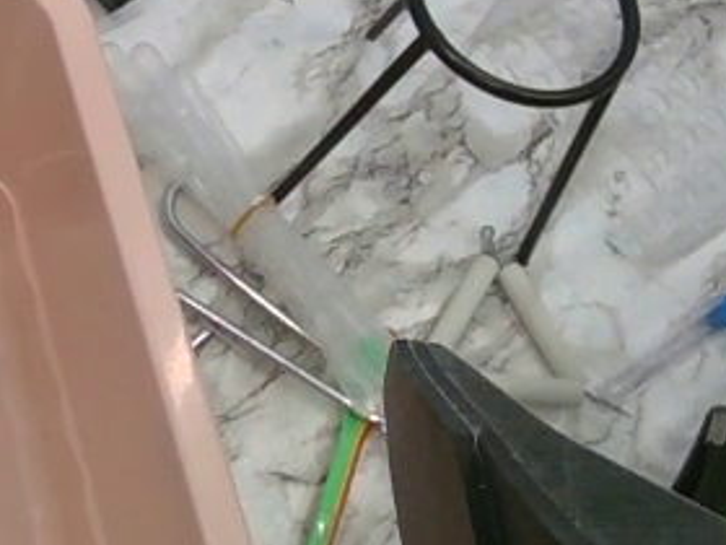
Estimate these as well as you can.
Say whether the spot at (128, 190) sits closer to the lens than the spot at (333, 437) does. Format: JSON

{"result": true}

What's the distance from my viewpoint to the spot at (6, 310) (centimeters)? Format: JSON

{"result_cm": 38.8}

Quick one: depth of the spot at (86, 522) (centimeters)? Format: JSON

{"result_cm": 35.8}

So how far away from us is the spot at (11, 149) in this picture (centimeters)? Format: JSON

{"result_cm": 33.3}

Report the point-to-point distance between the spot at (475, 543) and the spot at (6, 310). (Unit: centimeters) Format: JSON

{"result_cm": 31.2}

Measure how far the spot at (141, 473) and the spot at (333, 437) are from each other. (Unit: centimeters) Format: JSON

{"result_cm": 14.6}

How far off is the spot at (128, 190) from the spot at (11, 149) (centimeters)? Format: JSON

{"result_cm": 7.6}

